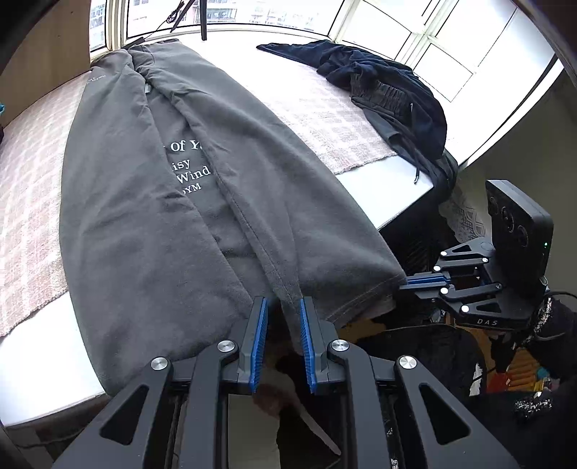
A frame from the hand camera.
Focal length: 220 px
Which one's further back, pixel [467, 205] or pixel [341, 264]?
The more distant is pixel [467, 205].
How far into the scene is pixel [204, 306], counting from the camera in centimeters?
11.8 centimetres, roughly.
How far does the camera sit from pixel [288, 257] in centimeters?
14.0 centimetres from the camera.
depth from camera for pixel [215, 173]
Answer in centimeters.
16.0 centimetres or so.
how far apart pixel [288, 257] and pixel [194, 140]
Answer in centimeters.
It's about 13.7 centimetres.
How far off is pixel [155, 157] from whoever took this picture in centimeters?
It's about 15.3 centimetres away.
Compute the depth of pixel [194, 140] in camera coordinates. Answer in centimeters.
Maybe 17.4 centimetres.
